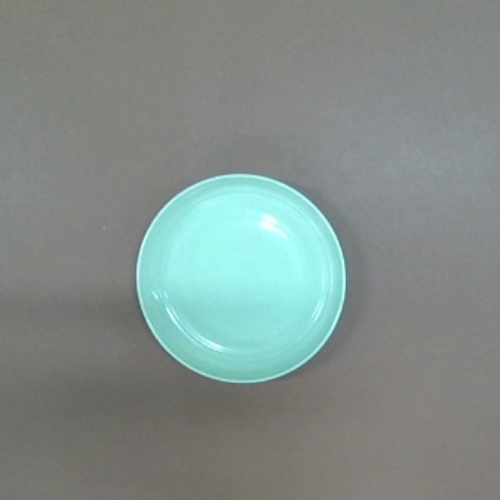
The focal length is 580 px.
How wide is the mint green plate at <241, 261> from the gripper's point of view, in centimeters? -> I'd estimate 20 centimeters.
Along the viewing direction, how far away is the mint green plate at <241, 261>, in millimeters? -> Its depth is about 558 millimeters.
